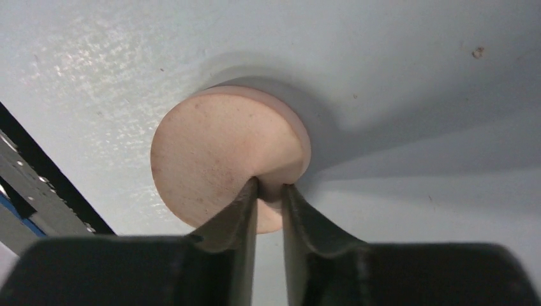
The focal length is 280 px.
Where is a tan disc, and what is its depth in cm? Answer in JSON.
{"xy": [231, 135], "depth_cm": 12.6}
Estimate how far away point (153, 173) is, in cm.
14.4
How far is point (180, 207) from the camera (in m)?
0.15
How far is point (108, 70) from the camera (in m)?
0.14
